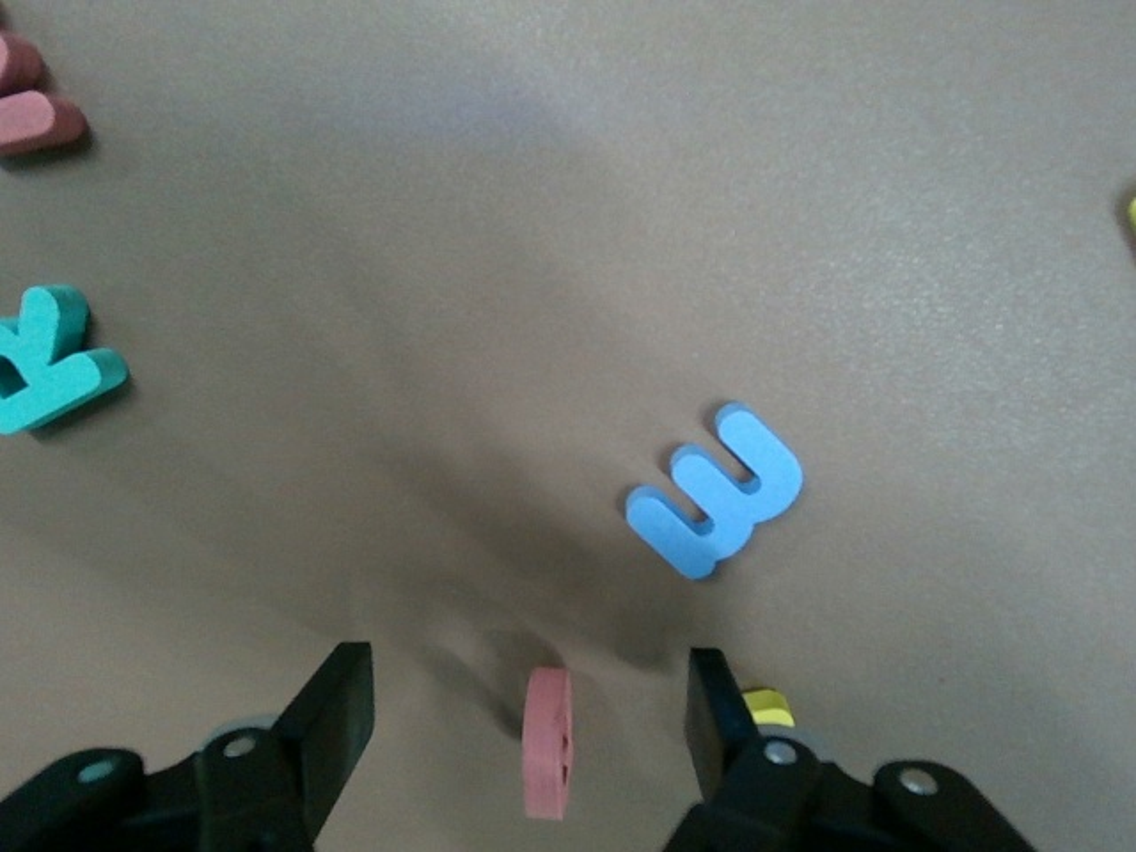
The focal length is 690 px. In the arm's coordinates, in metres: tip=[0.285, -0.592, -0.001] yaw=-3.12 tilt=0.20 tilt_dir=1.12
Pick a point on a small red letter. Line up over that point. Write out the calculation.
Small red letter: pixel (545, 742)
Where the gripper would land: (530, 693)
Gap right in the picture ≈ 0.006 m
Gap up in the picture ≈ 0.000 m
Picture right, in the arm's axes = (cos(yaw), sin(yaw)) = (cos(-3.12), sin(-3.12)) = (-1.000, -0.022)
Picture up, in the arm's axes = (-sin(yaw), cos(yaw)) = (0.022, -1.000)
Move = gap right × picture right + gap up × picture up = 0.006 × (-1.000, -0.022) + 0.000 × (0.022, -1.000) = (-0.006, 0.000) m
New position = tip + move = (0.285, -0.592) + (-0.006, 0.000) = (0.279, -0.592) m
Distance to move = √((-0.006)² + 0.000²) = 0.006 m
Lined up to begin with (within 0.02 m)? 0.006 < 0.02, so yes
